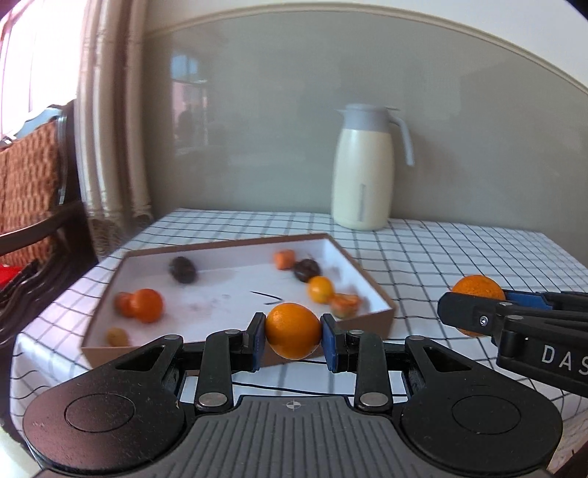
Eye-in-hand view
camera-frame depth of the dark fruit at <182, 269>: 372 mm
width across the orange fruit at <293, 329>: 28 mm
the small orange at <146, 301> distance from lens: 288 mm
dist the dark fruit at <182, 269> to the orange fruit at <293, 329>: 289 mm
